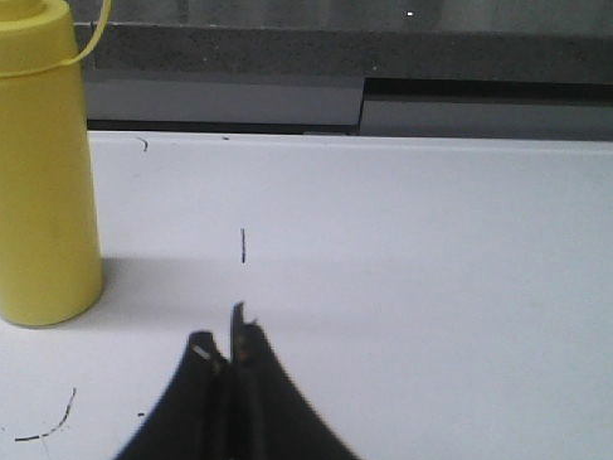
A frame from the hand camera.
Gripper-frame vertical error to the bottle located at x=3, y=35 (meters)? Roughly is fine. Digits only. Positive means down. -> -0.05
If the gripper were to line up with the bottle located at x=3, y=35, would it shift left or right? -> left
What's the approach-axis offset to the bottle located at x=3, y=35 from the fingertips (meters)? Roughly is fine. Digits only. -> 0.16
